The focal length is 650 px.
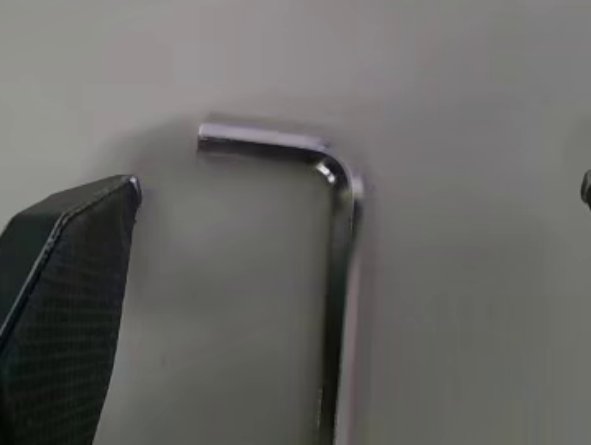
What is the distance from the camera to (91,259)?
0.264 feet

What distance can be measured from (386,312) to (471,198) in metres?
0.02

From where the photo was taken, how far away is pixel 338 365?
109mm

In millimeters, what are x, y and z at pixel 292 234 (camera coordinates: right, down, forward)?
(-1, 2, 111)

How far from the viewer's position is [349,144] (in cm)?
11.3

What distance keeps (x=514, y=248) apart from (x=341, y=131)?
35 millimetres

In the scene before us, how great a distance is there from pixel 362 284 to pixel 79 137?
5.5cm

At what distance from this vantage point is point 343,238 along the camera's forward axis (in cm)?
11.1

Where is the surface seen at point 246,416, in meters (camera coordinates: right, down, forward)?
(-0.008, 0.031, 0.107)

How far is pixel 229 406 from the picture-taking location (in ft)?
0.35

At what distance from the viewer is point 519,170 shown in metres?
0.11

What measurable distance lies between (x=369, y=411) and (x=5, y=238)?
0.210 feet

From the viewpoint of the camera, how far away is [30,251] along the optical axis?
2.72 inches

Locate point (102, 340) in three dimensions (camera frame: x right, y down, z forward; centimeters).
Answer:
(-2.4, 1.5, 8.3)

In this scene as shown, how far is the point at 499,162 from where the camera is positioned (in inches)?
4.46

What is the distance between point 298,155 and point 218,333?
33mm

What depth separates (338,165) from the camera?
0.368 ft
